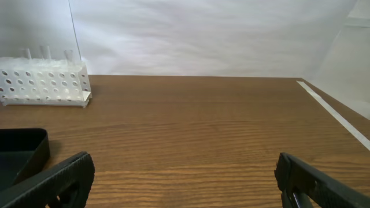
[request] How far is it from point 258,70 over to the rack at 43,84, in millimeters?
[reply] 631 mm
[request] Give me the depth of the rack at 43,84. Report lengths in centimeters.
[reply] 40.2 cm
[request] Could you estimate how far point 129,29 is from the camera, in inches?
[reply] 21.4 in
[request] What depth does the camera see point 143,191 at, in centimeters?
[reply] 26.9 cm
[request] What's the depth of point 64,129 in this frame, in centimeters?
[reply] 36.8 cm
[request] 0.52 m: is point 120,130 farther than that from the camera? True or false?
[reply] False
